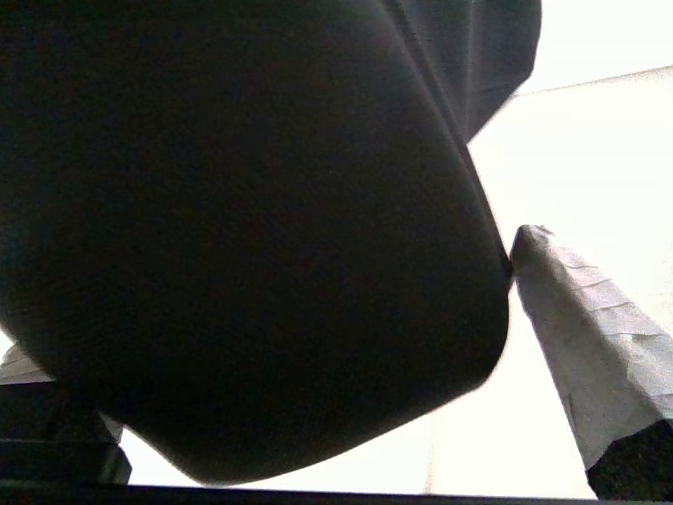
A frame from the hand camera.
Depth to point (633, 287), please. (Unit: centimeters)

about 46.6cm

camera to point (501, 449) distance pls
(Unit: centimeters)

about 46.8cm

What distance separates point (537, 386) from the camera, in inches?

about 18.7in

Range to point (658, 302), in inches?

about 17.8in

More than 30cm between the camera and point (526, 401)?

yes

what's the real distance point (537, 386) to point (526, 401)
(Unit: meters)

about 0.019m

